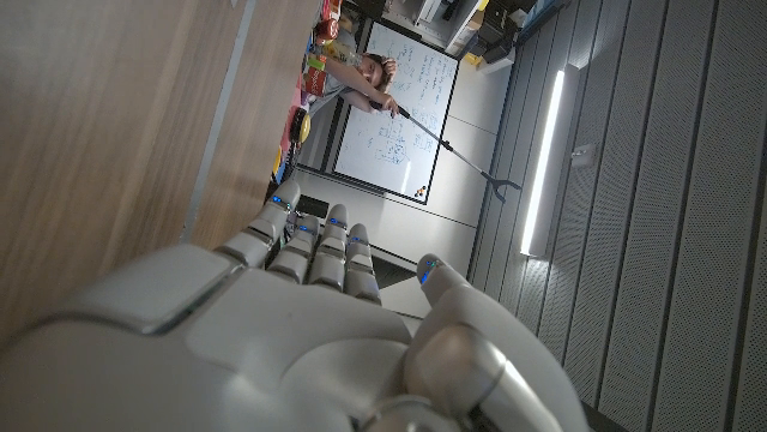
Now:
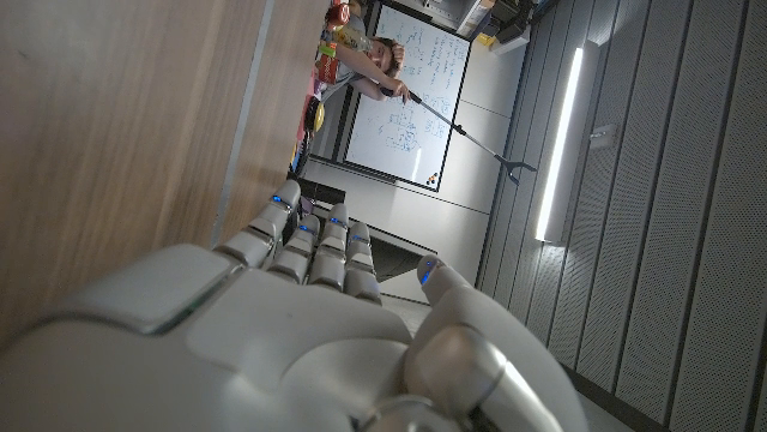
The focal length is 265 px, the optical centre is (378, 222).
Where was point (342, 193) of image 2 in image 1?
[326, 206]
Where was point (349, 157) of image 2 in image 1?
[338, 168]
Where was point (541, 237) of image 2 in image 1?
[526, 251]
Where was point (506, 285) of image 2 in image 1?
[492, 298]
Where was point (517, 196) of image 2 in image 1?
[502, 212]
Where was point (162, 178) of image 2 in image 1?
[116, 189]
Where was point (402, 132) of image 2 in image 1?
[391, 145]
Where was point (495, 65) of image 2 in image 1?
[482, 84]
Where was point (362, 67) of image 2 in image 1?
[351, 81]
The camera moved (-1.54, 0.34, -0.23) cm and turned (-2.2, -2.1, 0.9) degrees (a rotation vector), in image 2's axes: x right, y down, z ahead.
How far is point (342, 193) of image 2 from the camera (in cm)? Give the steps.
Match in image 1: (326, 206)
Lens distortion: small
Corrected for the turn = (326, 206) rotated by (2.2, 2.1, -0.9) degrees = (336, 197)
Parallax in x = 336 - 342 = -6 px, too small to triangulate
Depth by eye: about 58.8 cm
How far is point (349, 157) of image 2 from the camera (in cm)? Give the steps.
Match in image 1: (338, 168)
Lens distortion: small
Corrected for the turn = (338, 168) rotated by (2.2, 2.1, -0.9) degrees = (347, 158)
Parallax in x = 347 - 349 = -2 px, too small to triangulate
Depth by eye: about 199.3 cm
